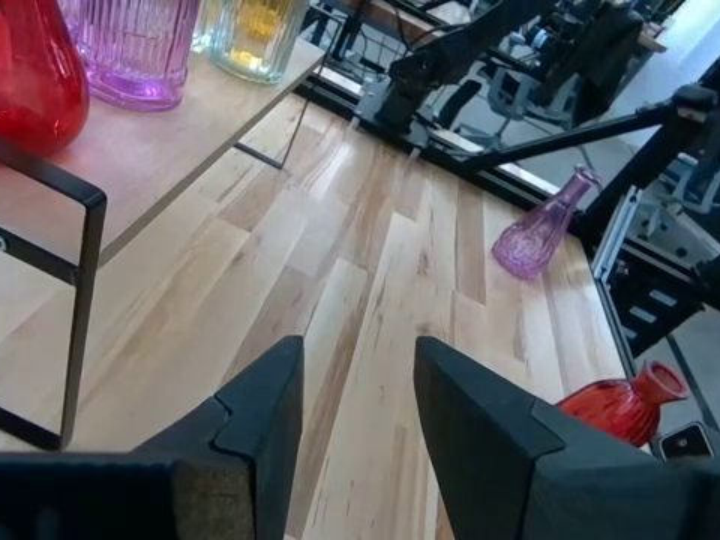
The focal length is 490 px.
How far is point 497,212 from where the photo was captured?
765mm

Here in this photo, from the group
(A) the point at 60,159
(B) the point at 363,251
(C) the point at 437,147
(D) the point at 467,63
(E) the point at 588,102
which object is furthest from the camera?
(E) the point at 588,102

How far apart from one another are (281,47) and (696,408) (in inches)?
103.37

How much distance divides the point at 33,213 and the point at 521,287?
554mm

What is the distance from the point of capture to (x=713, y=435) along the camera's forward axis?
46.0cm

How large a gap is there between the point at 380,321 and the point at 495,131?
9.713 ft

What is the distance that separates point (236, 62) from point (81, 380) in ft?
0.831

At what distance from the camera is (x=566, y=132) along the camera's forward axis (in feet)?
2.444

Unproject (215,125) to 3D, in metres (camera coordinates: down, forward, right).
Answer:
(-0.091, 0.301, -0.092)

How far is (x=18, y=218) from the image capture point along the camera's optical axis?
0.599ft

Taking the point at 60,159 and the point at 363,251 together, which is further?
the point at 363,251

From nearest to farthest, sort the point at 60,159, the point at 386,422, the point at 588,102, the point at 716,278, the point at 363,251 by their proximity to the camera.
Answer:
the point at 60,159 → the point at 386,422 → the point at 363,251 → the point at 716,278 → the point at 588,102

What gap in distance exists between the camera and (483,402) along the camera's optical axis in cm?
7.5

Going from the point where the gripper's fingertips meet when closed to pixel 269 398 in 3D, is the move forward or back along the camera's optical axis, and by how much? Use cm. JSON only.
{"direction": "back", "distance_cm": 3.7}

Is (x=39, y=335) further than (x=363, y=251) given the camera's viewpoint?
No

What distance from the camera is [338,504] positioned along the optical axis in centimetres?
31.3

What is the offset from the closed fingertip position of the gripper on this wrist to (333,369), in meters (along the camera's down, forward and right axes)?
(0.061, 0.284, -0.023)

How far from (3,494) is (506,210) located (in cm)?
80.1

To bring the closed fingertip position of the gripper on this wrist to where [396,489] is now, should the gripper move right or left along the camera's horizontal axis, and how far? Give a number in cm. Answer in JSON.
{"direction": "right", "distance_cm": 2.4}

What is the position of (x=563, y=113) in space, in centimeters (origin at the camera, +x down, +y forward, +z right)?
(-92.0, 295.0, 118.5)

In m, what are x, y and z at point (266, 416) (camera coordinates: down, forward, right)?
(0.021, 0.067, -0.013)

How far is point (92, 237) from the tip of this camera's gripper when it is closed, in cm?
11.9

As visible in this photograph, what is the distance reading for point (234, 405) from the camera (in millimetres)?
70

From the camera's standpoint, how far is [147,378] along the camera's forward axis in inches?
12.39

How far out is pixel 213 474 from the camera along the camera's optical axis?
0.136 feet

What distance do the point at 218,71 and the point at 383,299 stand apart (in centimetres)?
25.6
